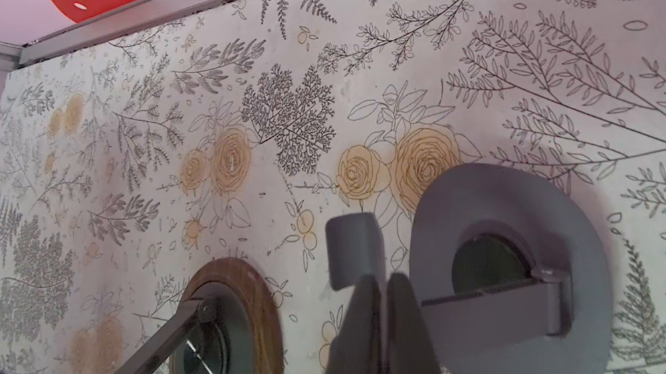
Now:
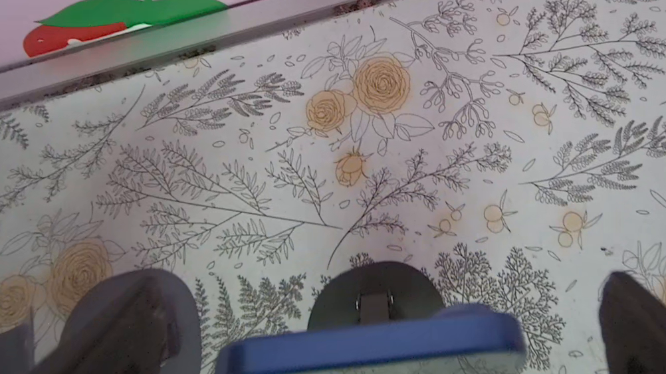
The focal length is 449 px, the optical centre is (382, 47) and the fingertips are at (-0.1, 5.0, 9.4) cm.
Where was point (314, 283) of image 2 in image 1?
out of view
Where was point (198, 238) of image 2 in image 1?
[593, 169]
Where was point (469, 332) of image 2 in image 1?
out of view
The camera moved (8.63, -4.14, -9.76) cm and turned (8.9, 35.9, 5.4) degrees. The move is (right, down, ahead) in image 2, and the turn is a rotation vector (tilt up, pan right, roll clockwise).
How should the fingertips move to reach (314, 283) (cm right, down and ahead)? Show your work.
In image 1: out of view, so can't triangulate
Depth ≈ 26.6 cm
Right of the camera ≈ -4.1 cm
Down from the camera ≈ 13.1 cm
From the fingertips = (right, down, depth) - fingertips = (-4.1, 13.1, 26.6) - (-0.1, 5.0, 9.4) = (-4.0, 8.1, 17.2) cm
Would closing now pinch that exact spot? no
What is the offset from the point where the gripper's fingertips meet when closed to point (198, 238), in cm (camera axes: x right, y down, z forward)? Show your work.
In image 1: (593, 169)
Lens distortion: small
Without the rotation = (593, 169) rotated by (-8.9, -35.9, -5.4) degrees = (313, 228)
Parallax in x = 313 - 198 = 115 px
Pixels from centre = 313 - 382 = -69 px
Depth = (focal length * move right - pixels from centre * move ahead) / parallax = (449 * 8.63 - (-69) * (-9.76)) / 115 = (3874.87 - 673.44) / 115 = 3201.43 / 115 = 27.8 cm
Right of the camera ≈ -11.4 cm
Down from the camera ≈ 11.1 cm
From the fingertips = (right, down, depth) - fingertips = (-11.4, 11.1, 27.8) - (-0.1, 5.0, 9.4) = (-11.3, 6.1, 18.4) cm
Would closing now pinch that exact spot? no
